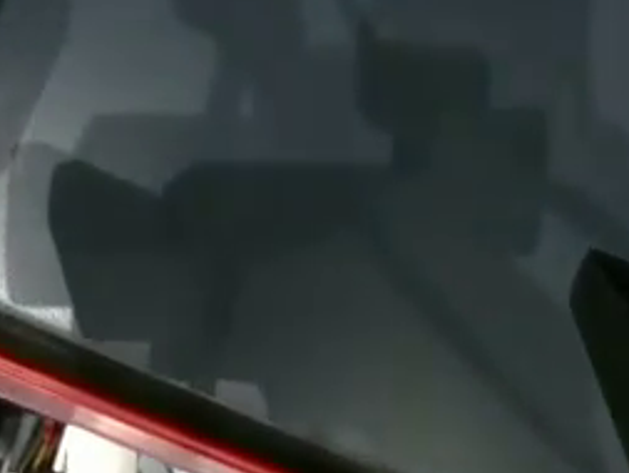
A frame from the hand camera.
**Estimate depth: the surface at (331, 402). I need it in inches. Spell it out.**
eight inches

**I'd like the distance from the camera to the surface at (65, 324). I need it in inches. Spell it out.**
eight inches

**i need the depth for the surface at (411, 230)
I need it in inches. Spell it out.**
eight inches

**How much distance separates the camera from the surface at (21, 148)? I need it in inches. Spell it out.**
seven inches

